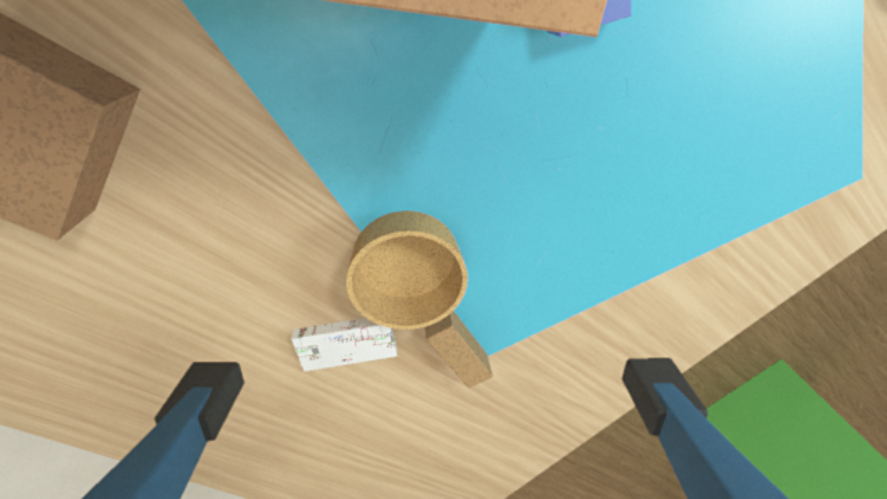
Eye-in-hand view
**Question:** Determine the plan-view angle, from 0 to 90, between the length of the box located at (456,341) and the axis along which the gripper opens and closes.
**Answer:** 59°

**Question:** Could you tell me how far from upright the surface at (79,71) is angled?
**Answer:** 0°

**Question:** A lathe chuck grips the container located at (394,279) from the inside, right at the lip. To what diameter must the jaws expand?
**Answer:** 0.073 m

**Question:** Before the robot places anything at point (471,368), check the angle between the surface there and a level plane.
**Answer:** 0°

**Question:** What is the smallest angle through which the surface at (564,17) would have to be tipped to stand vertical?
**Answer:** 90°

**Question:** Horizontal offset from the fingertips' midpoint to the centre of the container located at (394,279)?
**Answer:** 0.096 m

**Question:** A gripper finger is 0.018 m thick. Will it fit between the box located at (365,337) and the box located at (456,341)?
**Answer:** Yes

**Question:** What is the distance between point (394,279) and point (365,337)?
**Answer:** 0.055 m

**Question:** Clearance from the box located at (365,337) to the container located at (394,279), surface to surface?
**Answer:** 0.016 m

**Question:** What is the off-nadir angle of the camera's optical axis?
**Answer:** 32°

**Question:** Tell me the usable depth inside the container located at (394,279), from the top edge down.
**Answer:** 0.030 m

